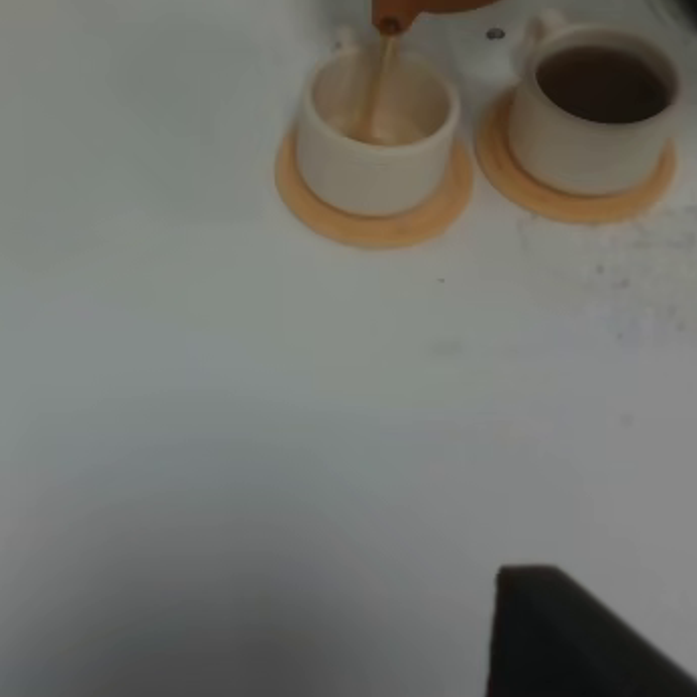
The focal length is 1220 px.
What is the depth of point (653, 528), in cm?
37.4
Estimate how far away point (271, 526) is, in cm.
37.4
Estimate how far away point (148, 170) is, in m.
0.462
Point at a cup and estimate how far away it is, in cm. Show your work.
Position in the image: (596, 112)
Opposite edges: (573, 194), (615, 28)
Size in the image = sqrt((615 - 573)^2 + (194 - 28)^2) = 171 px
Real size: about 6.3 cm
Depth = focal length * real size / size in the image = 1220 * 6.3 / 171 = 44.9 cm
